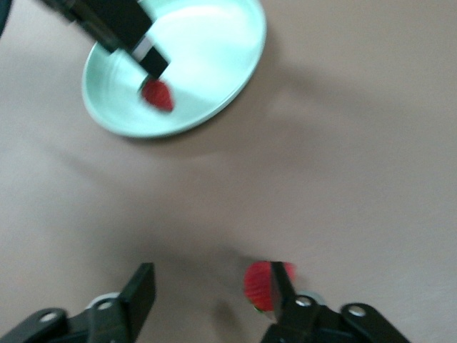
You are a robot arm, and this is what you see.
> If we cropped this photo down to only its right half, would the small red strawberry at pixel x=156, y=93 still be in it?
no
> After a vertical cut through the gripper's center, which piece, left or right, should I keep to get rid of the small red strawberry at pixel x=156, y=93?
right
